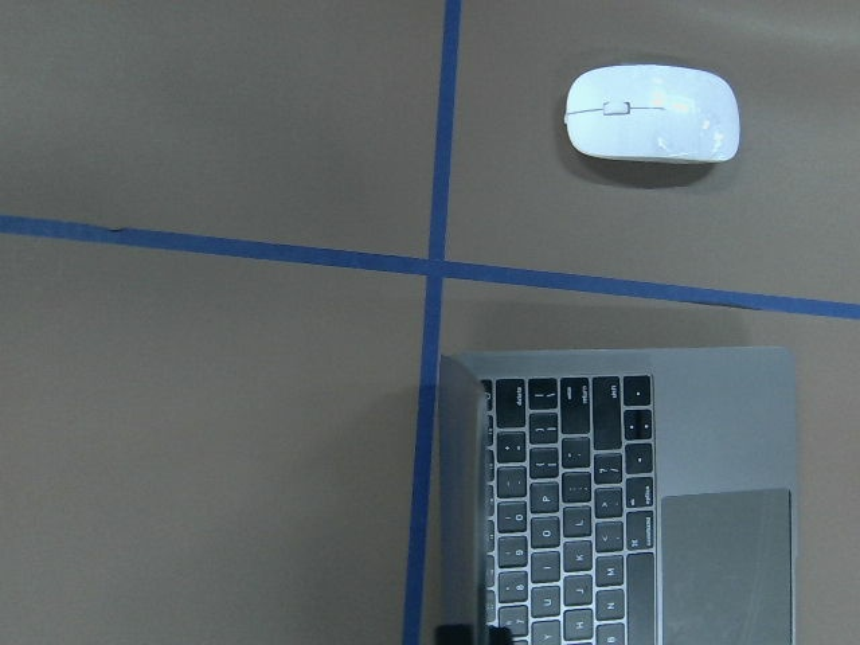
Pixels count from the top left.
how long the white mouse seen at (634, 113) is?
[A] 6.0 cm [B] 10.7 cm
B
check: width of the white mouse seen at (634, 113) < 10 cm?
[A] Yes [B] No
A
